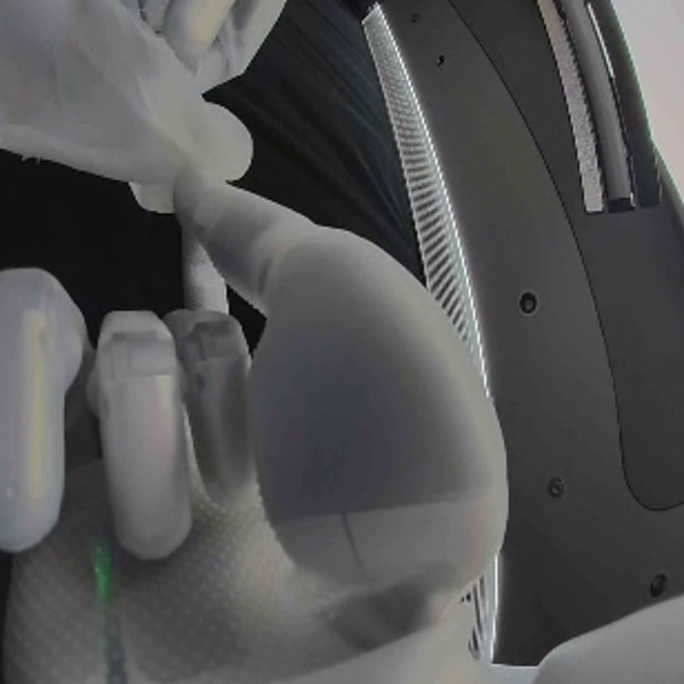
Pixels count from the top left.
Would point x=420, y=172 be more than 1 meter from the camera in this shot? yep
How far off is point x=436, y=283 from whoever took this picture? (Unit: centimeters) The camera is 140.0 centimeters from point x=436, y=283.
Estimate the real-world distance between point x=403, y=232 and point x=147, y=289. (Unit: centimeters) 118.1 centimeters
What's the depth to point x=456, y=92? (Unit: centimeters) Maybe 148.0 centimeters.
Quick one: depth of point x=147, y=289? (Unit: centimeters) I'd estimate 46.8 centimeters.
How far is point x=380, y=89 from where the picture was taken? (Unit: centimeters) Roughly 175.0 centimeters from the viewpoint.
